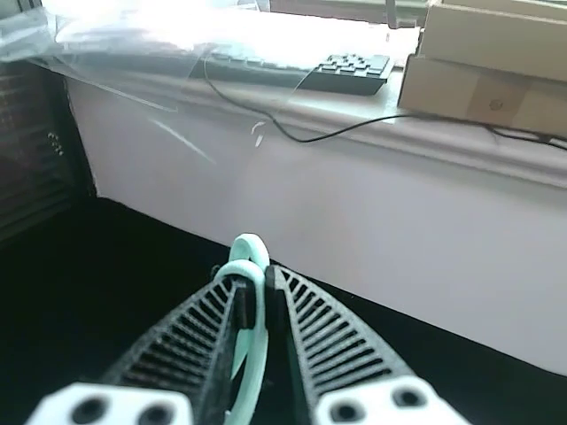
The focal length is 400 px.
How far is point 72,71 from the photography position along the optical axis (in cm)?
53.2

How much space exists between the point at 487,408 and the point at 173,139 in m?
0.51

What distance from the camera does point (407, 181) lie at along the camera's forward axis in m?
0.43

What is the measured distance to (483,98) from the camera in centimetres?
35.6

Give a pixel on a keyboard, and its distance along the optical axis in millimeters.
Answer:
(345, 71), 441 millimeters

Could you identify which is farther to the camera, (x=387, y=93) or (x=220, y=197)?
(x=220, y=197)

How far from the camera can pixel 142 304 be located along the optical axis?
57.1 centimetres

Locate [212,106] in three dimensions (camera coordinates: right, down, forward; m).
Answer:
(-0.087, -0.126, 0.503)

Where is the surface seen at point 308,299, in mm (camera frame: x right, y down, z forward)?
(8, 27, 117)

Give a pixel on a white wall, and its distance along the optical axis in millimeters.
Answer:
[425, 231], 454 millimeters

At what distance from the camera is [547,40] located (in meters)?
0.31

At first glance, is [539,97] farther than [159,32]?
No

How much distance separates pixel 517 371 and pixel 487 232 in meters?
0.18

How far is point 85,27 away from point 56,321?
15.39 inches

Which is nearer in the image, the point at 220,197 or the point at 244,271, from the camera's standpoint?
the point at 244,271

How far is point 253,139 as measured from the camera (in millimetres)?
505

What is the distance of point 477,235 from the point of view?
42.5 centimetres

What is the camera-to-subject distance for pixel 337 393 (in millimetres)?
81
